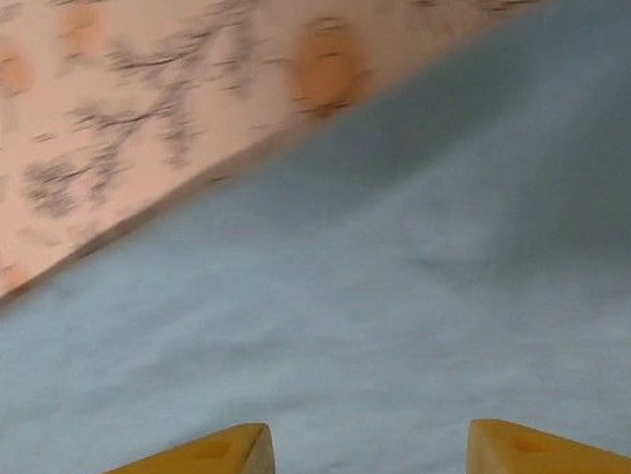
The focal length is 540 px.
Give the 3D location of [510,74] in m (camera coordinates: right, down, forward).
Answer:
(0.039, -0.032, 0.104)

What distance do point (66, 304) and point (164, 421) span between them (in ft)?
0.16

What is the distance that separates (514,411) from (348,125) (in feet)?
0.26

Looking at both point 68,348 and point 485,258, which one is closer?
point 485,258

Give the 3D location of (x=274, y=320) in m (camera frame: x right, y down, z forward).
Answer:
(-0.011, 0.023, 0.147)

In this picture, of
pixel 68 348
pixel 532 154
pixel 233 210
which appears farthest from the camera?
pixel 68 348

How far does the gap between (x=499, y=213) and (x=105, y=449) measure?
0.16 m

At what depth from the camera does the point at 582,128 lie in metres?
0.10

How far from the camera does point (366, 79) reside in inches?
4.57

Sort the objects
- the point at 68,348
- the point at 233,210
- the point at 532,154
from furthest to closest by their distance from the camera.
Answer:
the point at 68,348 → the point at 233,210 → the point at 532,154

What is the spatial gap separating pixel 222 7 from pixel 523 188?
0.257 ft

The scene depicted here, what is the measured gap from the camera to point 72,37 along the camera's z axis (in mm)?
142

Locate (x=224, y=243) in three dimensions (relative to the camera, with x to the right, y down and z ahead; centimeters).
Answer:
(-2.4, 0.2, 14.5)

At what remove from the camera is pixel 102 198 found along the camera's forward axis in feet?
0.51

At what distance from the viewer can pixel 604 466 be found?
0.224ft

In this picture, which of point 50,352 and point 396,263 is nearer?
point 396,263

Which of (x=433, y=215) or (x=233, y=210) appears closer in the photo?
(x=433, y=215)

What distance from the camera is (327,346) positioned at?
0.468 feet

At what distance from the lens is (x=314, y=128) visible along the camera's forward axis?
125 mm

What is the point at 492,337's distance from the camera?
124 millimetres

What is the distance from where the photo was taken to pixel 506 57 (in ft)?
0.34

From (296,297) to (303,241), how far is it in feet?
0.05

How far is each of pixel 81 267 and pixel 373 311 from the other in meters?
0.09
